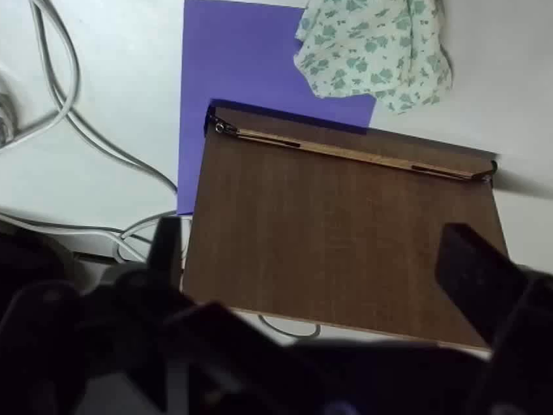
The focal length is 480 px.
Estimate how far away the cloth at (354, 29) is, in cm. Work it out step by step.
Real span: about 16.7 cm
Edge pixels: (296, 29), (444, 29)
Apparent span = 444 - 296 = 148 px
Depth = focal length * real span / apparent span = 480 * 16.7 / 148 = 54.2 cm
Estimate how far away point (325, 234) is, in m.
0.576
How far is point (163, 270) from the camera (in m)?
0.125
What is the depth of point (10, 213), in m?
0.787
